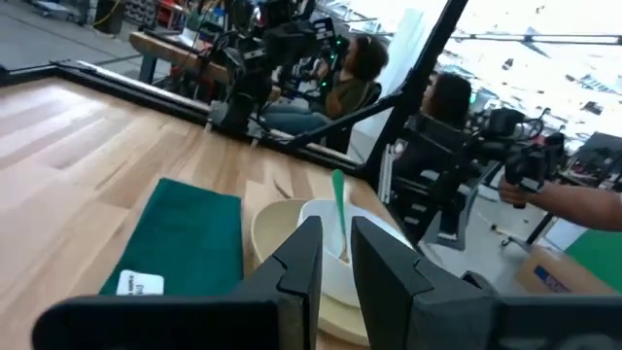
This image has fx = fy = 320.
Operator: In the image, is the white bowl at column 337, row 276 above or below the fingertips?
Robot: below
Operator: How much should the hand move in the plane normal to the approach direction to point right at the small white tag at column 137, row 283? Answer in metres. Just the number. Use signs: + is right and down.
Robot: [-0.159, 0.118]
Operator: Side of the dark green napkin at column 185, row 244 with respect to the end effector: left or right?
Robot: left
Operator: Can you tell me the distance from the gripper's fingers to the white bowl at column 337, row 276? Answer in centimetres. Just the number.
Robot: 23.7
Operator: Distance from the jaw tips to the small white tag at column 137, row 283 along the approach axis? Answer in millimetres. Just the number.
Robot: 120
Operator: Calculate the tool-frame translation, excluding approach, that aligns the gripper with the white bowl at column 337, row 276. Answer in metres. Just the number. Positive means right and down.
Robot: [0.015, 0.155]
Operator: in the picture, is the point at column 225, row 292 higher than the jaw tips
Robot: no
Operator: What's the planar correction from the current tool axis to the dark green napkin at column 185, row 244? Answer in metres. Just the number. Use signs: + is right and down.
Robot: [-0.149, 0.127]
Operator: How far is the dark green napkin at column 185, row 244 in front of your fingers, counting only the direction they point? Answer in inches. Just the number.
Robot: 7.7
